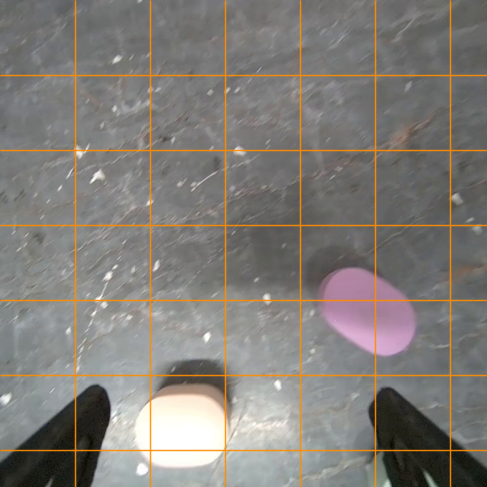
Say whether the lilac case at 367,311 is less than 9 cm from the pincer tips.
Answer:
no
